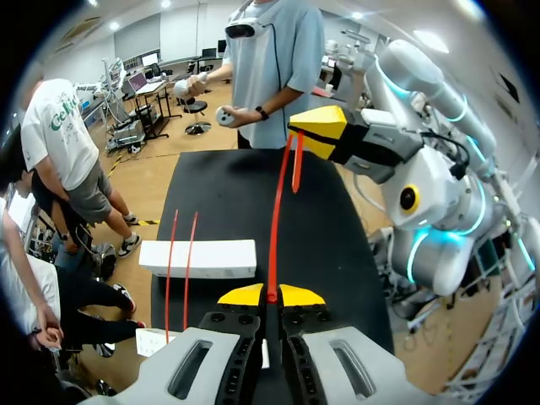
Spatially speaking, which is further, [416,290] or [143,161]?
[143,161]

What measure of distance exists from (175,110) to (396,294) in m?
3.799

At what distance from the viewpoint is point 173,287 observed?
39.0cm

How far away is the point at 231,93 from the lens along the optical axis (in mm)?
2969

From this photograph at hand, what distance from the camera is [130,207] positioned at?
1.319m

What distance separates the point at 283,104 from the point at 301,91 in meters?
0.082

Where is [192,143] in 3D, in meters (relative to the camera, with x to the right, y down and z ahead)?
(-0.998, -0.792, 1.939)

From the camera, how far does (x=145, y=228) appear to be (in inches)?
48.87

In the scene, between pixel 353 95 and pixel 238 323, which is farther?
pixel 353 95

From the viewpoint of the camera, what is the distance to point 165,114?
2.313 m

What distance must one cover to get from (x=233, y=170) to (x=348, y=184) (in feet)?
5.241

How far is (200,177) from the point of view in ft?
2.031

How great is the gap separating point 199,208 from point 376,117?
1.772 ft

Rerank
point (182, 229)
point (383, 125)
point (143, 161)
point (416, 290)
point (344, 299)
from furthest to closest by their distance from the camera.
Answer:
point (143, 161) > point (416, 290) > point (182, 229) > point (344, 299) > point (383, 125)

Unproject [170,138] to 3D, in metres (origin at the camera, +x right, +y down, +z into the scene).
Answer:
(-1.371, -0.924, 1.964)

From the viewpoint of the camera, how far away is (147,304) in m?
0.905

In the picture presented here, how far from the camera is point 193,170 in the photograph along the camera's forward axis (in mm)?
634
